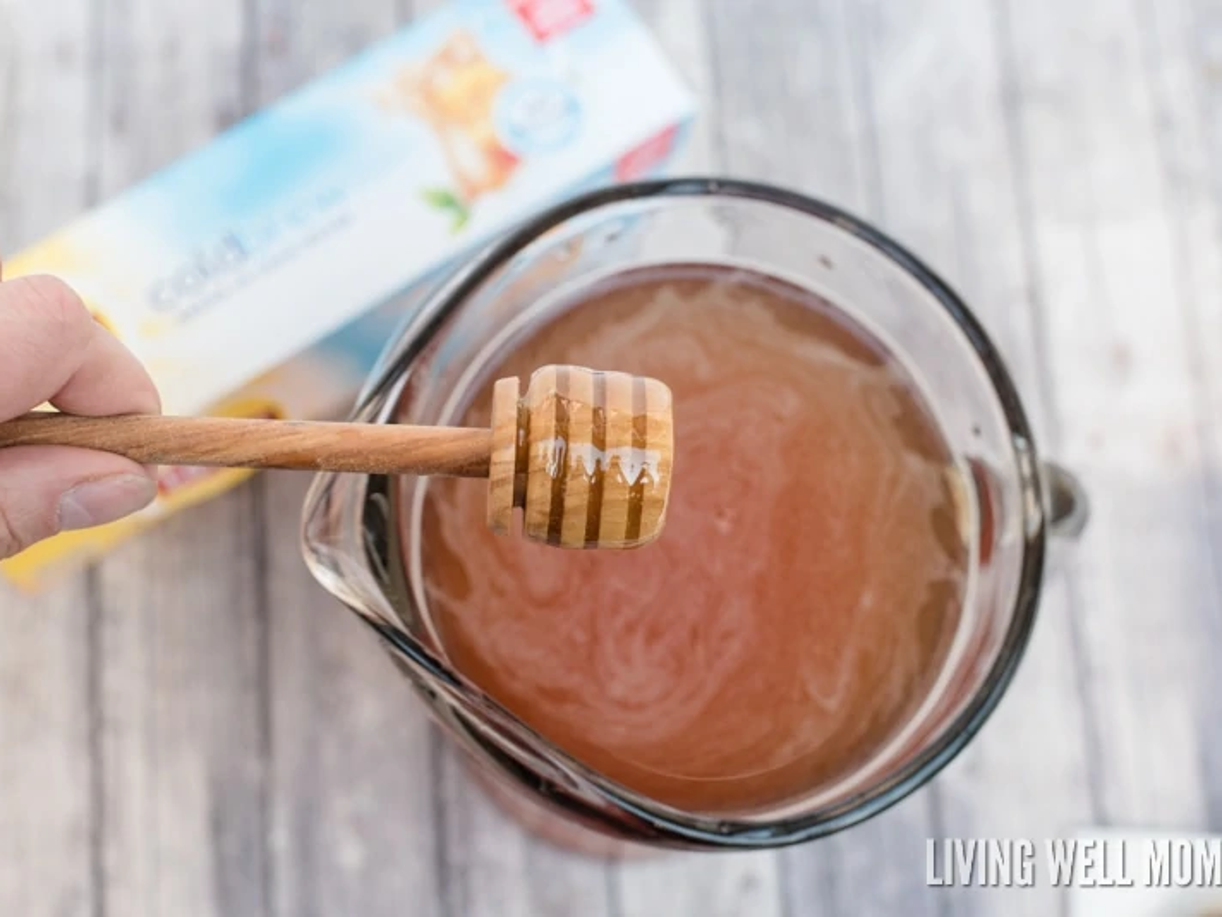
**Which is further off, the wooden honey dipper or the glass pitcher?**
glass pitcher

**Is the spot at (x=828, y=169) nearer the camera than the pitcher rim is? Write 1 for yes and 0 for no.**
0

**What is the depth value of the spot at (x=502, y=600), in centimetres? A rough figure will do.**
37

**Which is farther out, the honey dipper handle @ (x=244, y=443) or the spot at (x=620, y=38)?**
spot at (x=620, y=38)

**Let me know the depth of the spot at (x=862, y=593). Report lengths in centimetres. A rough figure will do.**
38

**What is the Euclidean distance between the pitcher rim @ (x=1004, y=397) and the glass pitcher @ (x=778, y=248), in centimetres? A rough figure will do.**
6

